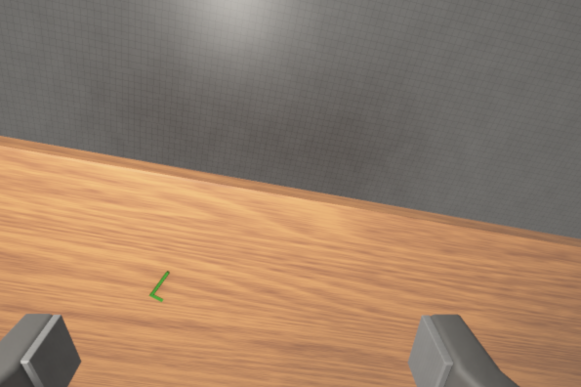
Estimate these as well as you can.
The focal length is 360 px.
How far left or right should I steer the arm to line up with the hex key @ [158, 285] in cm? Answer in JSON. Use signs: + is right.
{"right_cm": -13.4}
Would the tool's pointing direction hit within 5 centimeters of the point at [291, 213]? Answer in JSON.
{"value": false}
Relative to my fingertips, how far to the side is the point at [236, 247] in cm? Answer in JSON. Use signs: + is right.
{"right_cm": -3.3}
